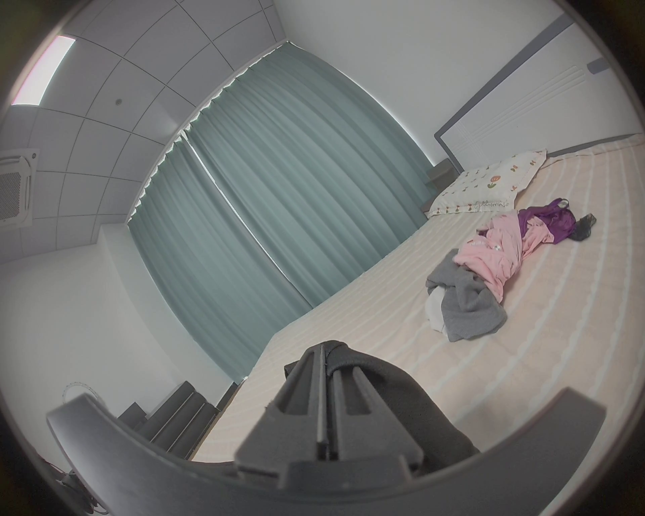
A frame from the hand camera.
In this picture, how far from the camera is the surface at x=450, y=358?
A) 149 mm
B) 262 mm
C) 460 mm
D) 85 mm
B) 262 mm
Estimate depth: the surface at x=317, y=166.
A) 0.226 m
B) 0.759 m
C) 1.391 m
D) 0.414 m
C) 1.391 m
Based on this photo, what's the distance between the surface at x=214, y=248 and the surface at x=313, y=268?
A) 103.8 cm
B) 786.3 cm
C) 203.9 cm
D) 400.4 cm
A) 103.8 cm
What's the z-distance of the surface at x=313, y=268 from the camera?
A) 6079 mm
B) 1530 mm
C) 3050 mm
B) 1530 mm
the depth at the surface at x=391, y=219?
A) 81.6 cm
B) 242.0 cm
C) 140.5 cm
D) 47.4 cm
C) 140.5 cm
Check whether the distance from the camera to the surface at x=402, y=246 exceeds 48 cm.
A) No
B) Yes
B) Yes
